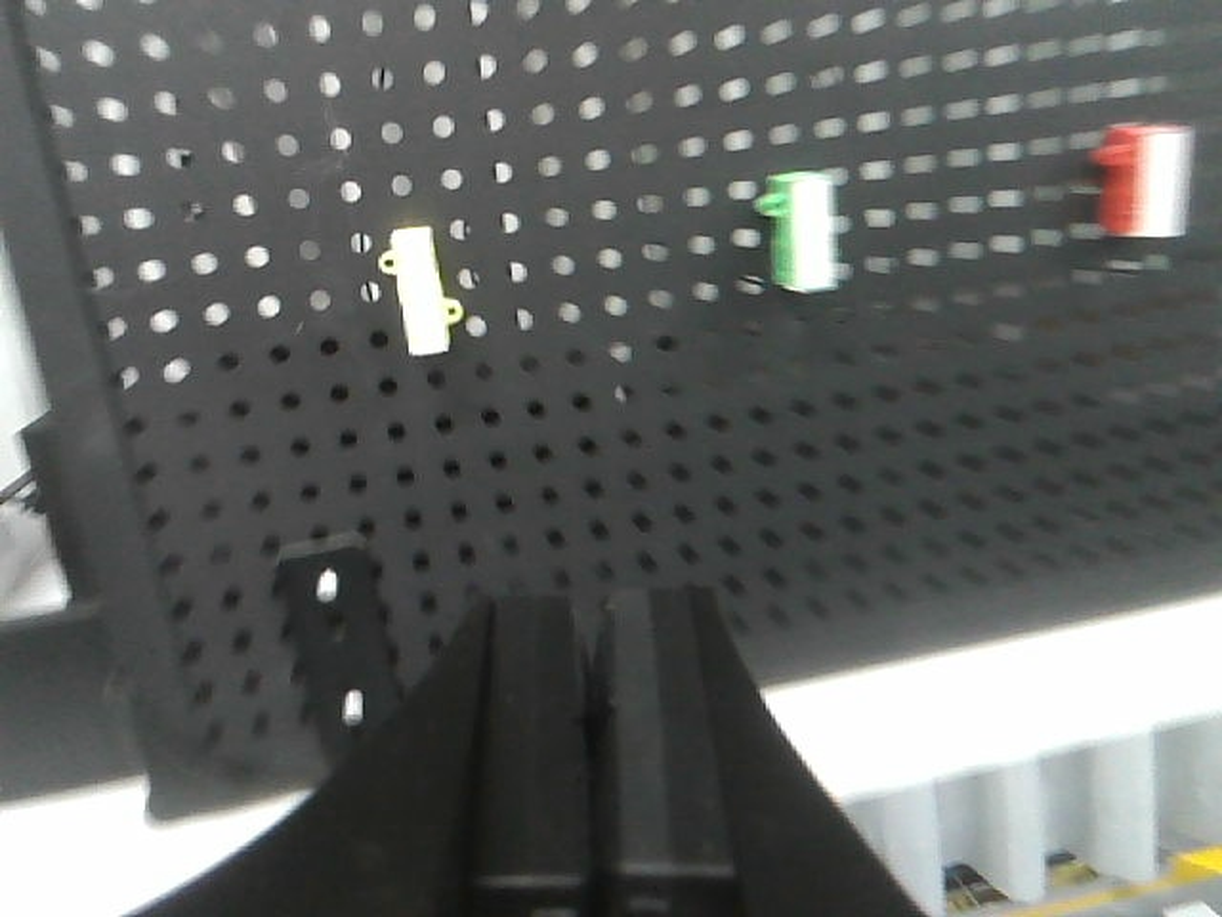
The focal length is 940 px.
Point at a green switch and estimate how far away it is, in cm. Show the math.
Location: (799, 199)
Edge pixels: (793, 172), (799, 290)
Size in the image = sqrt((799 - 793)^2 + (290 - 172)^2) = 118 px
Actual size ≈ 3.8 cm
Depth = focal length * actual size / size in the image = 940 * 3.8 / 118 = 30.3 cm
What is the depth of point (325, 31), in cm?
29.0
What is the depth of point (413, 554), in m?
0.330
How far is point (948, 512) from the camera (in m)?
0.363
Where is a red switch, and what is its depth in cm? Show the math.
Location: (1142, 157)
Edge pixels: (1144, 125), (1144, 237)
Size in the image = 237 - 125 = 112 px
Actual size ≈ 3.8 cm
Depth = focal length * actual size / size in the image = 940 * 3.8 / 112 = 31.9 cm
